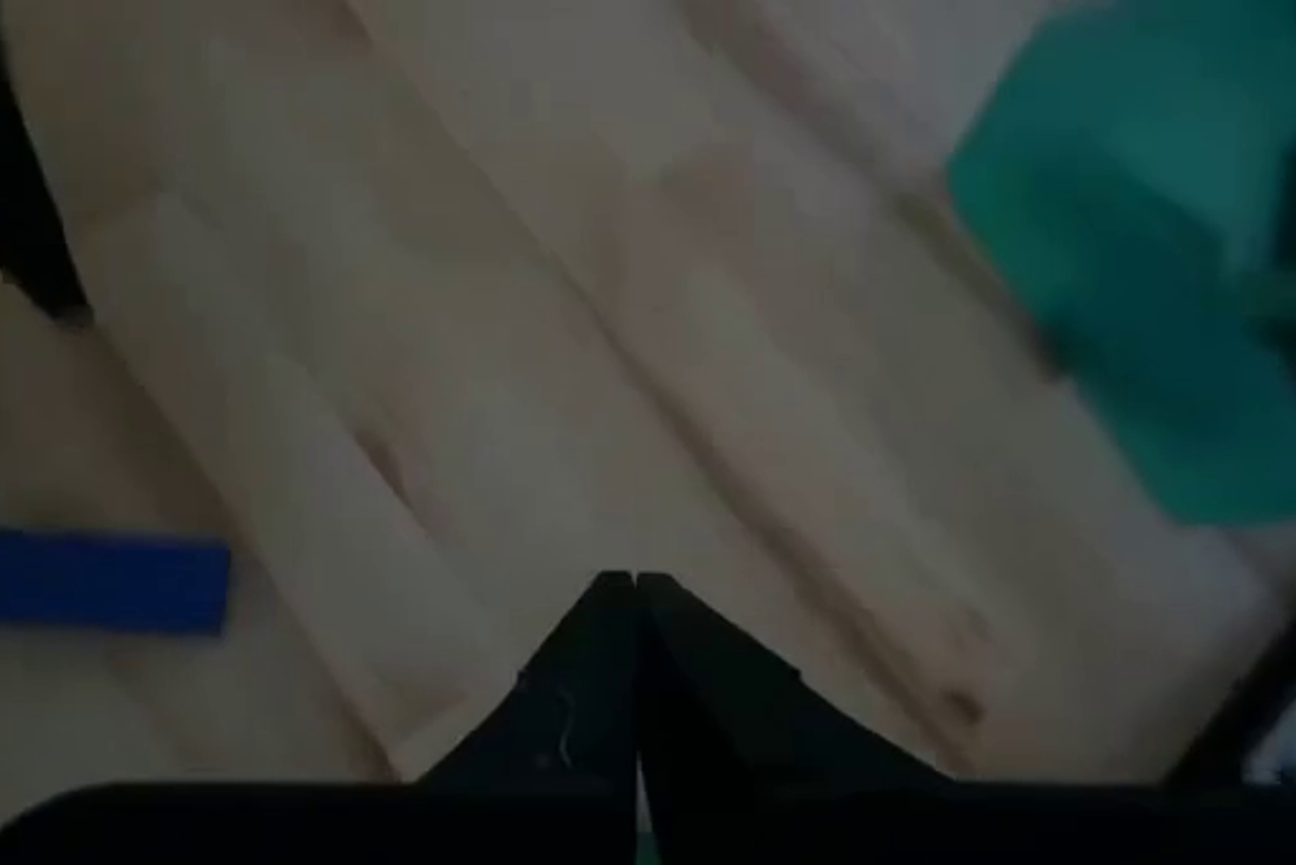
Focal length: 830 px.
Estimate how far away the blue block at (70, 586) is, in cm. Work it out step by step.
Real size ≈ 2.4 cm
Endpoints: (68, 625), (74, 533)
Size in the image = √((74 - 68)² + (625 - 533)²) = 92 px
Depth = focal length · real size / size in the image = 830 · 2.4 / 92 = 21.7 cm
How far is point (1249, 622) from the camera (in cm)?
28.7
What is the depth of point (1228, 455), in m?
0.267
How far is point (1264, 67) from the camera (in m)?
0.361
